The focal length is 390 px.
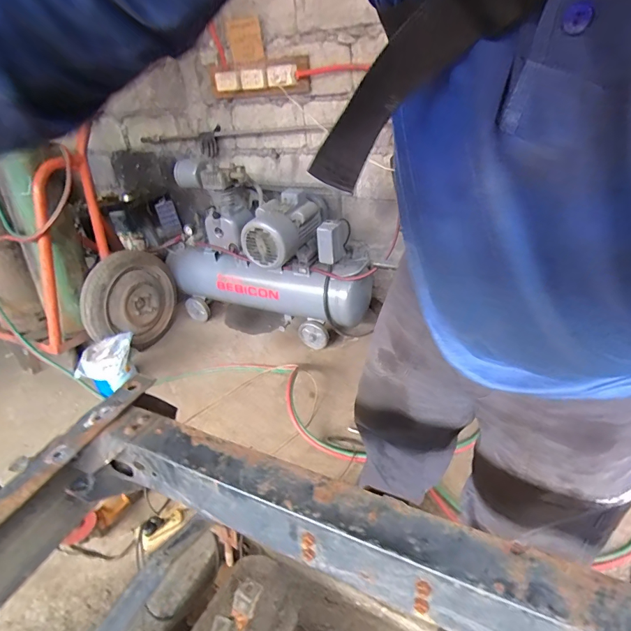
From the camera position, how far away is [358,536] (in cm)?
39.2

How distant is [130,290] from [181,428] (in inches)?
61.55

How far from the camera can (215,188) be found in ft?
6.34

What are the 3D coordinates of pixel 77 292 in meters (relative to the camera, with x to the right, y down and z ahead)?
(-1.109, -0.109, 1.829)

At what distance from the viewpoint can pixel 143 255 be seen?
203.3 centimetres

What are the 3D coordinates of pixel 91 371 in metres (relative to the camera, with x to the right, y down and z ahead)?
(-0.913, 0.229, 1.604)

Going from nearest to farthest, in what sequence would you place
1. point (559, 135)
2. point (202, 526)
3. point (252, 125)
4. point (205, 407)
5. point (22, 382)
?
point (559, 135) < point (202, 526) < point (205, 407) < point (22, 382) < point (252, 125)

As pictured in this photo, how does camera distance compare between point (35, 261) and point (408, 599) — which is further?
point (35, 261)

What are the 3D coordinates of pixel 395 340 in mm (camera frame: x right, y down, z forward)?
(137, 44, 675)

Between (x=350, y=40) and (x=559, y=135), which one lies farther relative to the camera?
(x=350, y=40)

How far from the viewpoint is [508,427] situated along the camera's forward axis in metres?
0.52

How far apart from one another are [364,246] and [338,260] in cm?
44.2

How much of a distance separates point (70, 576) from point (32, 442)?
630 millimetres

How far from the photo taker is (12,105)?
0.774 feet

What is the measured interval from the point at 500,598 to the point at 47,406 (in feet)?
6.01

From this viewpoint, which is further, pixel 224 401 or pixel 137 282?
pixel 137 282

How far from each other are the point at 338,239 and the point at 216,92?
3.935 feet

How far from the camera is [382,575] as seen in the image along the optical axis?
38.9 centimetres

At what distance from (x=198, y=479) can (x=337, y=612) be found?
85.0 cm

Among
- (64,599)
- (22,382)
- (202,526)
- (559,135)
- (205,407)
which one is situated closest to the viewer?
(559,135)

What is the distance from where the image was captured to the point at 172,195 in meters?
2.61

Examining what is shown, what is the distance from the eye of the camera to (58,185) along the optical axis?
1675mm

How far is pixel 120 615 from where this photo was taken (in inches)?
15.29
